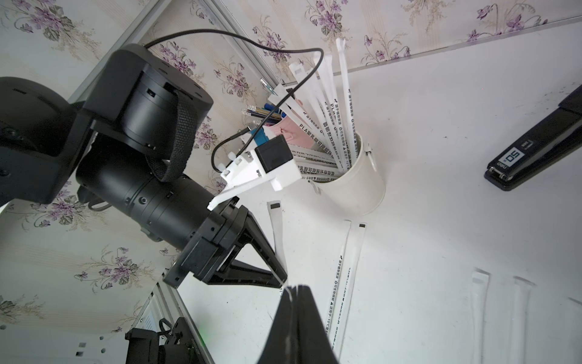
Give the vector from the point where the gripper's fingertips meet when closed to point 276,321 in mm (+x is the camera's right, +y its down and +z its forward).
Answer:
(-6, -4, -23)

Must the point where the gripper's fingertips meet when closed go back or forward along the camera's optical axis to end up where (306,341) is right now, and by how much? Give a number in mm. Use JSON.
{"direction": "back", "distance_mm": 30}

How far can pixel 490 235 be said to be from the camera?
24.8cm

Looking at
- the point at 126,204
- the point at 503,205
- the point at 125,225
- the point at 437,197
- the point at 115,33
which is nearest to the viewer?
the point at 126,204

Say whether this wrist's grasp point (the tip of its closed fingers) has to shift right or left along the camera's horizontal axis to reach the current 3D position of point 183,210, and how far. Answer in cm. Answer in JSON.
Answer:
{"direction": "left", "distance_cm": 9.7}

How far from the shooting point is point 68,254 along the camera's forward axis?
1.669ft

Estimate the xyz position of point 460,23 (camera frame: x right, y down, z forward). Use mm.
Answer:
(324, -284, 394)

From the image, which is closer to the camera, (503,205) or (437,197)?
(503,205)

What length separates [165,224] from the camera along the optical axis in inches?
6.88

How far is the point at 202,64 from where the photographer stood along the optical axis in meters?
0.649

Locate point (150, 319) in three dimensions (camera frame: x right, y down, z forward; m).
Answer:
(-0.406, 0.369, 0.581)

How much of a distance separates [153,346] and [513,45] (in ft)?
2.646

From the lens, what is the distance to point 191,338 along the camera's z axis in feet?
1.477

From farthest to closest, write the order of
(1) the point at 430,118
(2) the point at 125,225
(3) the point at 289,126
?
(2) the point at 125,225, (3) the point at 289,126, (1) the point at 430,118

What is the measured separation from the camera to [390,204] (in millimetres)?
334

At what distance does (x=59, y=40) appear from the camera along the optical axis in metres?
0.446

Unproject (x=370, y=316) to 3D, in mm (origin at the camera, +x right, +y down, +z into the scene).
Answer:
(107, 175, 282)

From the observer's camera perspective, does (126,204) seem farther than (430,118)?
No

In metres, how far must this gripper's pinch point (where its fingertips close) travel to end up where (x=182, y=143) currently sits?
0.135

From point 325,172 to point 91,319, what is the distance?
750 mm

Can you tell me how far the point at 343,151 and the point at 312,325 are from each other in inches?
10.39

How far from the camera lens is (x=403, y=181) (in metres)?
0.340

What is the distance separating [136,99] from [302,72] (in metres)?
0.209

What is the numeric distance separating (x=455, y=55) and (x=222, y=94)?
2.110 ft

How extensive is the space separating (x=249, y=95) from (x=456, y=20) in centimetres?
61.4

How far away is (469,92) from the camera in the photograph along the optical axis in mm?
342

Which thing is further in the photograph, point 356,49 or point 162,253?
point 162,253
